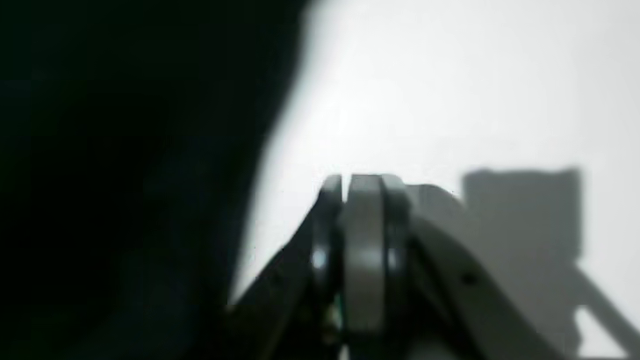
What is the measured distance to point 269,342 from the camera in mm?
68

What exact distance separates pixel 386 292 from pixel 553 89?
10.7cm

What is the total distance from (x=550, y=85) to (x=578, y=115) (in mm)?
14

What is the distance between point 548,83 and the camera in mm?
156

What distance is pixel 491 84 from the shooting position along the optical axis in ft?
0.527

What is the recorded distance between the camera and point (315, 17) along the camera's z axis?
16.9cm

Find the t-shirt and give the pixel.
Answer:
[25, 131]

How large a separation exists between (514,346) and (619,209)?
11.4 cm

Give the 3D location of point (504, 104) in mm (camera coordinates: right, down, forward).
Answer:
(62, -25, 159)

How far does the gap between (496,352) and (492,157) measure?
108mm

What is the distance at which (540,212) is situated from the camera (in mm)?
155

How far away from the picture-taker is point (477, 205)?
16.0cm

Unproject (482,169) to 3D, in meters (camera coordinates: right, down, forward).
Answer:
(0.055, -0.003, 0.159)

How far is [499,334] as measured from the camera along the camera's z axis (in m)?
0.066

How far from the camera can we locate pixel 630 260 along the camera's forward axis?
14.9 cm
